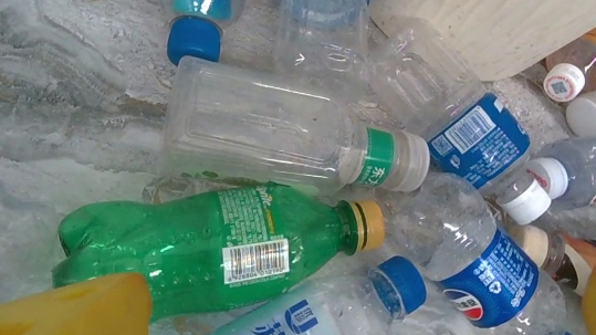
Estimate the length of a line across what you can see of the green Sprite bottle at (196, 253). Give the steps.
Real size ≈ 16.2 cm
Edge pixels: (54, 270), (383, 233)
Apparent size = √((383 - 54)² + (270 - 233)²) = 331 px
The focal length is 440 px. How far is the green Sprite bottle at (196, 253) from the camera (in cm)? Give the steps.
Distance = focal length · real size / apparent size = 440 · 16.2 / 331 = 21.5 cm
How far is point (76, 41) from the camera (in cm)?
27.0
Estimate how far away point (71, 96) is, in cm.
25.7
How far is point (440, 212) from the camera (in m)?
0.251
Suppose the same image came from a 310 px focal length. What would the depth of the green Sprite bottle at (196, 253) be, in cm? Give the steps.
Distance = focal length · real size / apparent size = 310 · 16.2 / 331 = 15.2 cm
